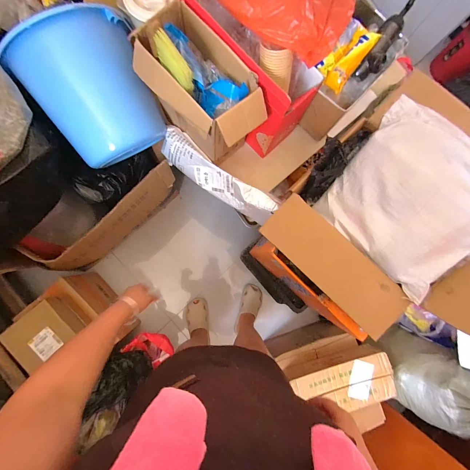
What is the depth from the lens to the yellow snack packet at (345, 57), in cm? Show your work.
Edges: (366, 28), (324, 84)
Actual size across the view ~ 17.7 cm
Size in pixels = sqrt((366 - 324)**2 + (84 - 28)**2) = 70 px
Focal length ~ 250 px
Distance = focal length * actual size / size in pixels = 250 * 17.7 / 70 = 63.2 cm
